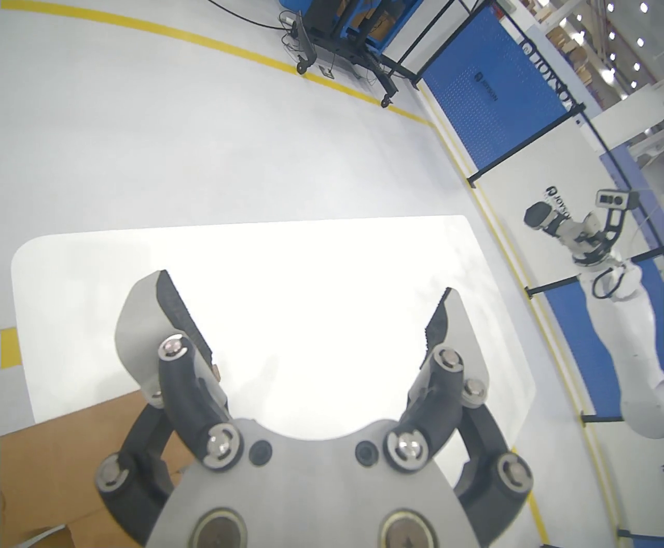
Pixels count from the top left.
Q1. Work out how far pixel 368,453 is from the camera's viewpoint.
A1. 0.059 metres

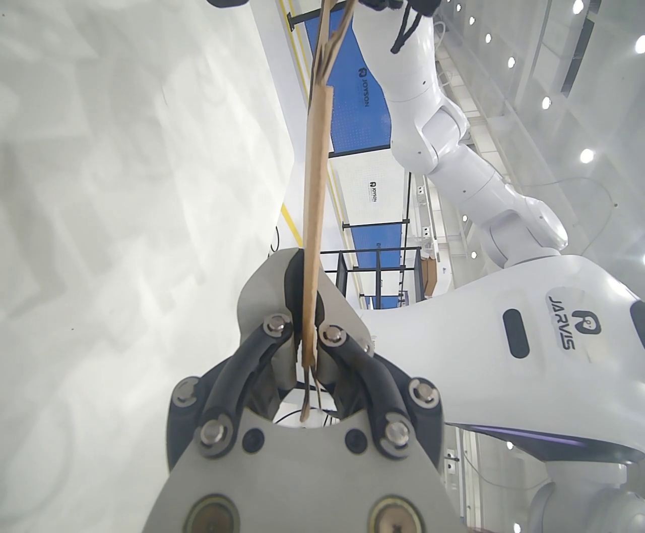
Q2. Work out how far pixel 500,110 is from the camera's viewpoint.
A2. 4.348 metres

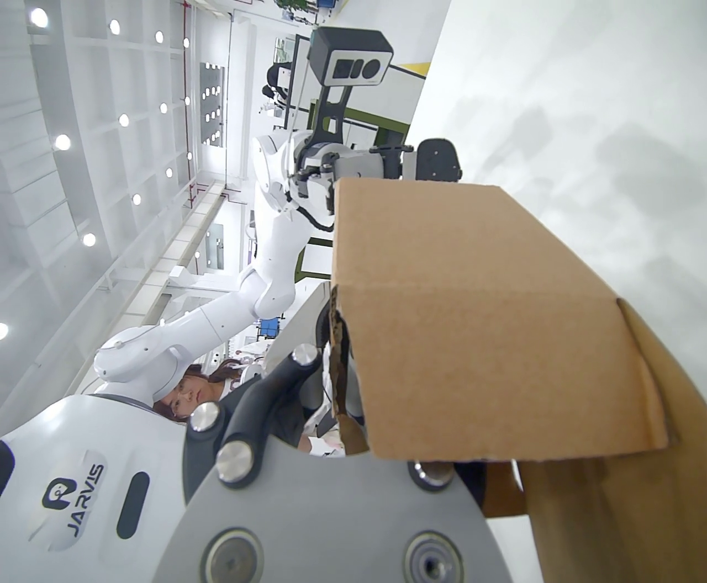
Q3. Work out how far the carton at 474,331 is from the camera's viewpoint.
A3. 0.061 metres

